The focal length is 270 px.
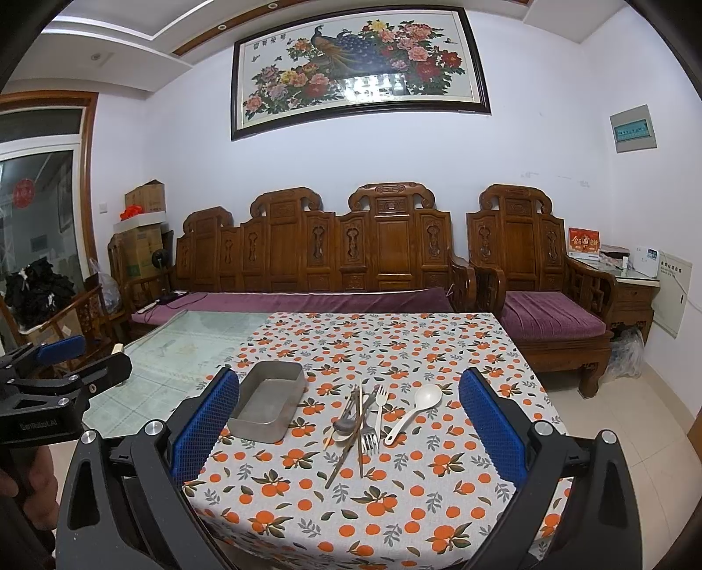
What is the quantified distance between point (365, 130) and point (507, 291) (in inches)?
51.48

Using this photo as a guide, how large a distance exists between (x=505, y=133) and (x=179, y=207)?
255.3 centimetres

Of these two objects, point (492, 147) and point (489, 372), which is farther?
point (492, 147)

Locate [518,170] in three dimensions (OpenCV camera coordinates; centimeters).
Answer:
(106.7, -79.2, 132.4)

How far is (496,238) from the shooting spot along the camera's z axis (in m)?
1.430

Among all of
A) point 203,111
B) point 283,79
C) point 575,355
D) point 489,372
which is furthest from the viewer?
point 203,111

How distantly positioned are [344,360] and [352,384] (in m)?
0.110

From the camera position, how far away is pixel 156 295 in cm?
173.5

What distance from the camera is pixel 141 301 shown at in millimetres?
1578

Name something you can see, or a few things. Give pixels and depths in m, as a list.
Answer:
- empty metal tray [267,410]: 0.518 m
- orange-print tablecloth [395,504]: 0.299 m
- white spoon [427,397]: 0.508 m

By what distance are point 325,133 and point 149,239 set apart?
1612mm

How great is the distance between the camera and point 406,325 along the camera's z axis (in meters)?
0.881

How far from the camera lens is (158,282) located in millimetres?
1753

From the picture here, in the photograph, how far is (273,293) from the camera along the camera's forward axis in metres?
1.670

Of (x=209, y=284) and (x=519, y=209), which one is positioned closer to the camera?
(x=519, y=209)

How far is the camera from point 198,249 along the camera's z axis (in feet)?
6.168

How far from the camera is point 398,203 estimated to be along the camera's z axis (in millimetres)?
1540

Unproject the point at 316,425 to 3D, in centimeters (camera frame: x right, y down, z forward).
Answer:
(-6.2, 24.9, 47.5)
